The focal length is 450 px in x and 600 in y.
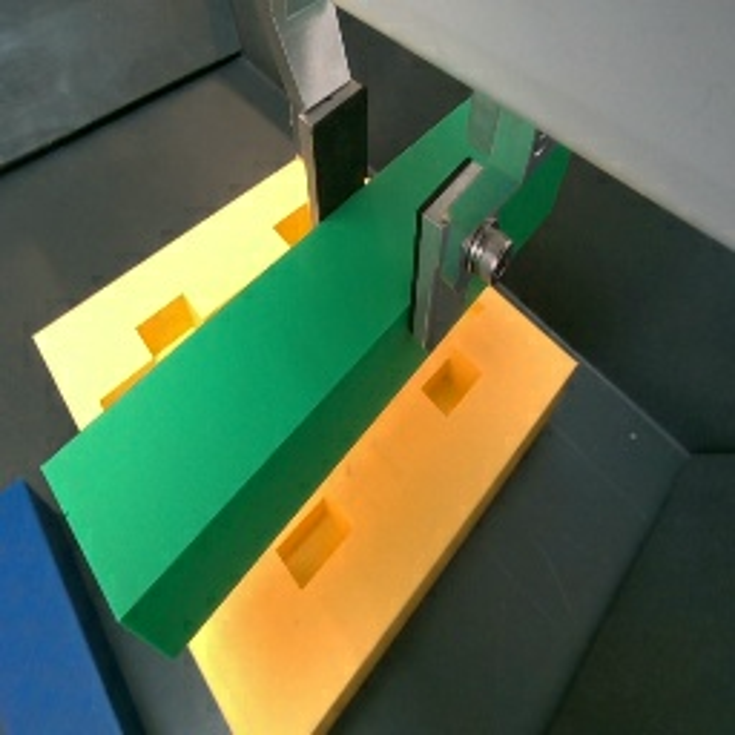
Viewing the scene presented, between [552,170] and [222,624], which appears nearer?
[552,170]

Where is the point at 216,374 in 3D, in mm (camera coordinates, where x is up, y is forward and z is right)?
(-1, 115, -37)

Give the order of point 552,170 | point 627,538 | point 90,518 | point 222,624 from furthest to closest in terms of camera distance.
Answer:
point 627,538 → point 222,624 → point 552,170 → point 90,518

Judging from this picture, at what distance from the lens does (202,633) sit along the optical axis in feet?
0.631

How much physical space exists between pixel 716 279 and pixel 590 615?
0.162 m

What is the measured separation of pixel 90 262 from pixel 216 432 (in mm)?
325

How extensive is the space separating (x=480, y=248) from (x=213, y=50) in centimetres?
50.2

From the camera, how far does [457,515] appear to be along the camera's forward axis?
0.723 feet

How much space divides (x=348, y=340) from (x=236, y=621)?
12.7cm

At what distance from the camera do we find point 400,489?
0.226 meters

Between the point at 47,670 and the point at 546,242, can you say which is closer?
the point at 47,670

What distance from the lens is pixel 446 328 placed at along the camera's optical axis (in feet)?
0.425

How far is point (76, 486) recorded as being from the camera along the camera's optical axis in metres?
0.100

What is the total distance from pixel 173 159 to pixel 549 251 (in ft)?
1.134

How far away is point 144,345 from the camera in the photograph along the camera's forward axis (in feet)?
0.860

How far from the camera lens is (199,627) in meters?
0.118

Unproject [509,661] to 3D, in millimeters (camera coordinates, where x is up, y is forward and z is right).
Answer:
(-120, 241, 81)

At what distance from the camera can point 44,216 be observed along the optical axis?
387mm

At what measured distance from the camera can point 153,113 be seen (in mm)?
463

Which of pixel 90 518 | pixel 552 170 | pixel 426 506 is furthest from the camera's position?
pixel 426 506

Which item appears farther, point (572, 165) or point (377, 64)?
point (377, 64)

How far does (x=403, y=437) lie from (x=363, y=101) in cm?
14.0

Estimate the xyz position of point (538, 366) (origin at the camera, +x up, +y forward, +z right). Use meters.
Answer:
(0.000, 0.263, 0.105)
